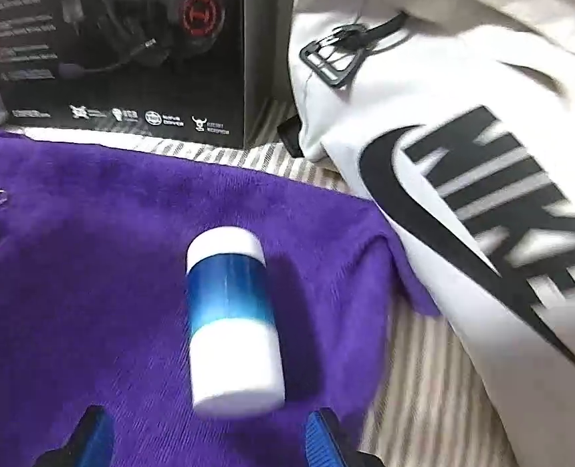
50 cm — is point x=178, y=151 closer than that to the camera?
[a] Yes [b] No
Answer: a
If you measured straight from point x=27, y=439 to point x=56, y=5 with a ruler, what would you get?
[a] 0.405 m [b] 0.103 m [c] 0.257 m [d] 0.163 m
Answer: c
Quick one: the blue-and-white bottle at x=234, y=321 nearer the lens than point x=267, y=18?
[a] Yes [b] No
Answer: a
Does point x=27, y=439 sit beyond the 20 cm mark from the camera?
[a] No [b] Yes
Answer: a
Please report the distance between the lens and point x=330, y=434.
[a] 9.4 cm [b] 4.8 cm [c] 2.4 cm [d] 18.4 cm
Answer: a
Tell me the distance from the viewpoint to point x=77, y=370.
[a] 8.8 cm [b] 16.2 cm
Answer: b
